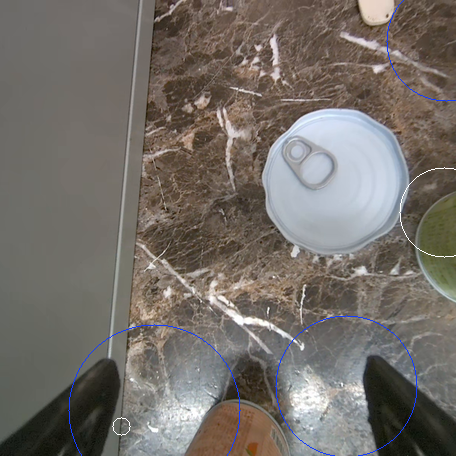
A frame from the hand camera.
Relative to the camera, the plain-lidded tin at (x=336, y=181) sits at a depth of 0.14 metres.
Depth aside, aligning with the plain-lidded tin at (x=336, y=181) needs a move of 0.05 metres to the right and 0.04 metres up.
